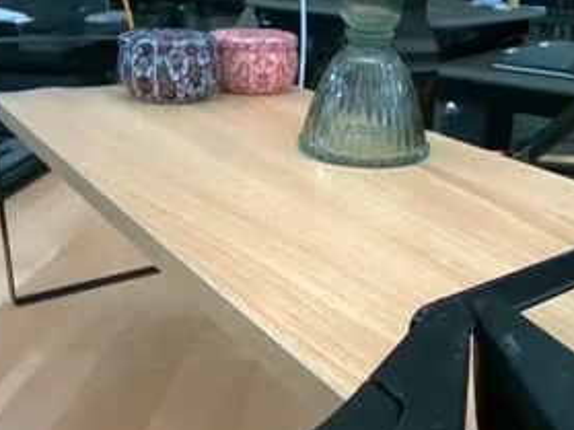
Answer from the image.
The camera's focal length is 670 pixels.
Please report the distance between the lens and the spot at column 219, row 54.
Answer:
45.7 cm
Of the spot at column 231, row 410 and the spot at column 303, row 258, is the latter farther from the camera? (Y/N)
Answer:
N
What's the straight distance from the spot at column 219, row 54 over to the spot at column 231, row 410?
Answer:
22.9 cm
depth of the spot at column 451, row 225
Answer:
25.1 cm
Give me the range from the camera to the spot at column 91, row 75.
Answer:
217.6 cm
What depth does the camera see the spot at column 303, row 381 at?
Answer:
16.6 cm
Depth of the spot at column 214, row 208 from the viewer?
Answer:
26.4 cm
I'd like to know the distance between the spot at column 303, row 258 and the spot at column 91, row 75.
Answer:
209.0 cm
